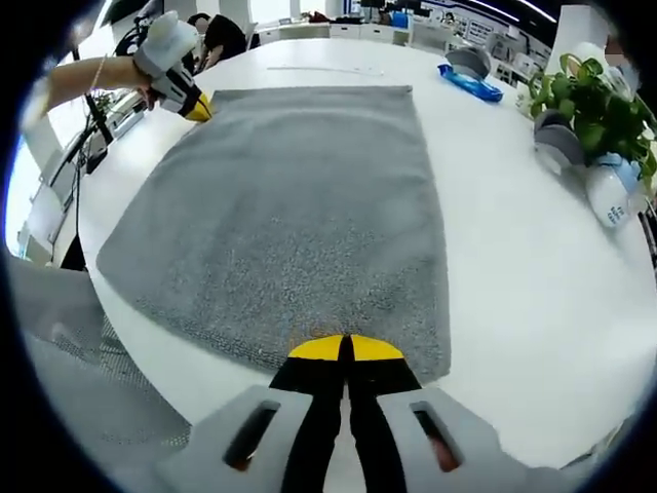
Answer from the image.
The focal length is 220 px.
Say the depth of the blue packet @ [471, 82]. It's roughly 334 mm from the lens.
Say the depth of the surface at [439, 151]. It's roughly 213 mm from the lens.
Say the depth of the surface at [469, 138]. It's roughly 236 mm from the lens.
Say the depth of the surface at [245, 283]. It's roughly 133 mm from the lens.
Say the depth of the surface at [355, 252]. It's roughly 143 mm from the lens.
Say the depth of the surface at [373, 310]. It's roughly 126 mm from the lens.
